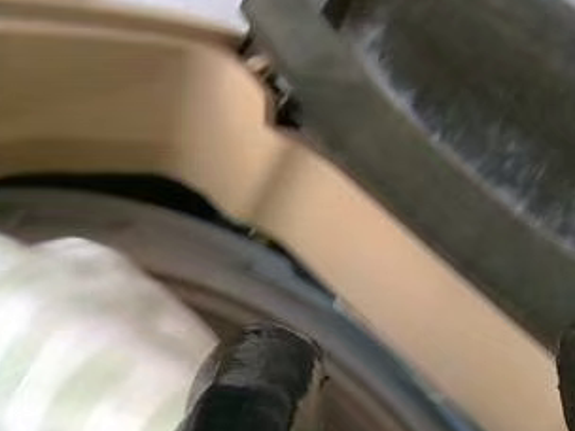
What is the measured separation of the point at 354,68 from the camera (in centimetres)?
49.8

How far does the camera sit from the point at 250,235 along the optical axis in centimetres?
55.5

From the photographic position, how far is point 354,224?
49.3 centimetres

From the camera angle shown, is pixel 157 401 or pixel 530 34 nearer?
pixel 157 401

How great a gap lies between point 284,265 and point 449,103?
0.533 ft

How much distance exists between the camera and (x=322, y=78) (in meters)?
0.509

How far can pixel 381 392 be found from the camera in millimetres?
502

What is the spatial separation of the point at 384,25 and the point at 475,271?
0.168 meters

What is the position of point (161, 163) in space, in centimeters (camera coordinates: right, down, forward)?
(-8.2, -3.4, 53.8)

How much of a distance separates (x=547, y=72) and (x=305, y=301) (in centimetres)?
22.0

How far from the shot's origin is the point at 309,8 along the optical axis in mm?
513

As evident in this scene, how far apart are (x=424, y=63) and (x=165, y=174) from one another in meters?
0.193

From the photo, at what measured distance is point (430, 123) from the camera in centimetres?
47.6

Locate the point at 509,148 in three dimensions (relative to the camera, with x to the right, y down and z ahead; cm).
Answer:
(13.5, -4.1, 45.5)

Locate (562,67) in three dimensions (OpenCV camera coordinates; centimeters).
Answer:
(16.0, -8.6, 43.6)

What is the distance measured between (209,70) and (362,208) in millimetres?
136

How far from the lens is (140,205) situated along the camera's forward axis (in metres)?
0.549

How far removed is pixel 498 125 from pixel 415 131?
0.051 metres

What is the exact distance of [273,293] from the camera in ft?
1.778
